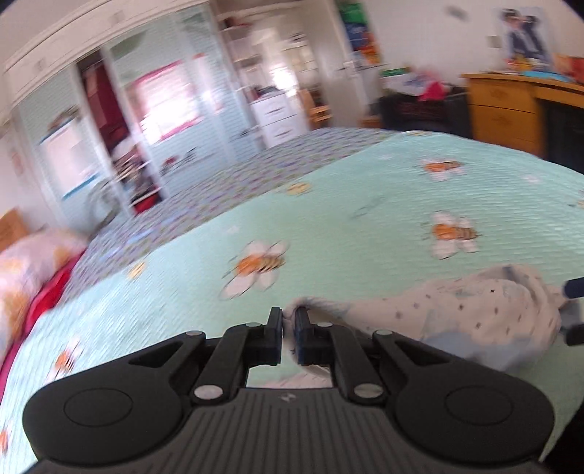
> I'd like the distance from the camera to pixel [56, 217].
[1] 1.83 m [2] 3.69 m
1
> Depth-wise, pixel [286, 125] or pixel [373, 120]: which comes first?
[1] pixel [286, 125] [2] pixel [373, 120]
2
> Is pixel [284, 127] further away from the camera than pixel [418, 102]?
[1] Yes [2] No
1
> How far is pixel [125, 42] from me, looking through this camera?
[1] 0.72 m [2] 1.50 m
2
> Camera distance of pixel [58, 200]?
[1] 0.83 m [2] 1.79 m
2
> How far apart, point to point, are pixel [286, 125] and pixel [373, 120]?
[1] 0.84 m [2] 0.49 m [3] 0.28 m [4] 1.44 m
1
